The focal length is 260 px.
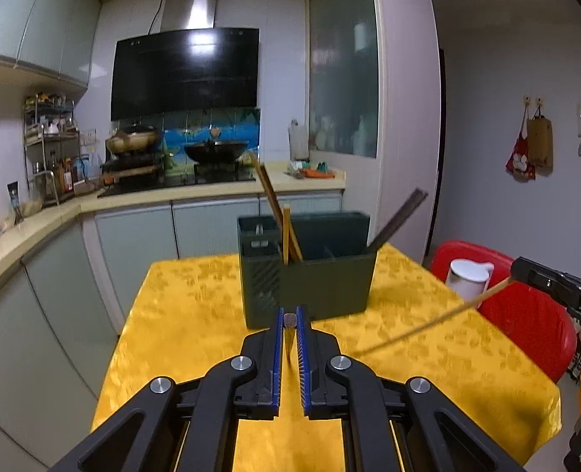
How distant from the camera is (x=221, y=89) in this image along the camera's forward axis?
3.945ft

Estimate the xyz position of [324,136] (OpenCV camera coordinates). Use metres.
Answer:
(0.185, -0.542, 1.320)

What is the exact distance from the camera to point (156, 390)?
0.058m

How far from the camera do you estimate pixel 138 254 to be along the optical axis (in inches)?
37.81

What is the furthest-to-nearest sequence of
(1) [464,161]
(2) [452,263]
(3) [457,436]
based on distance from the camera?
(1) [464,161]
(2) [452,263]
(3) [457,436]

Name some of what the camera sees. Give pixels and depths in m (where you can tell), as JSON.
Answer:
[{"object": "dark chopstick", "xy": [289, 321]}, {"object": "pale chopstick", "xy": [459, 310]}, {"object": "yellow tablecloth", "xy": [187, 308], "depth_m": 0.420}, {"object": "dark green utensil holder", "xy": [323, 283], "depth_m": 0.374}]

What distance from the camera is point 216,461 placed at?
38 millimetres

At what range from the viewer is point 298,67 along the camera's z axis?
4.529 feet

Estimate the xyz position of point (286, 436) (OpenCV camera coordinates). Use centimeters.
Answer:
(-0.3, 21.1, 21.0)

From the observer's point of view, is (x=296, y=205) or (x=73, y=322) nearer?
(x=73, y=322)

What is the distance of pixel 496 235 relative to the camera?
154.1 cm

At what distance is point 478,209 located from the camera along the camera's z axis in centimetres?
169.6

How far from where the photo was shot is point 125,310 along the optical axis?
1024mm

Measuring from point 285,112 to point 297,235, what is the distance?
1333 millimetres

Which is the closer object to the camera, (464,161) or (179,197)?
(179,197)

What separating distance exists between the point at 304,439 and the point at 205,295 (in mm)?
324

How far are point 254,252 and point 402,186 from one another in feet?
2.548

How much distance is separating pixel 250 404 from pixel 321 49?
5.230 ft
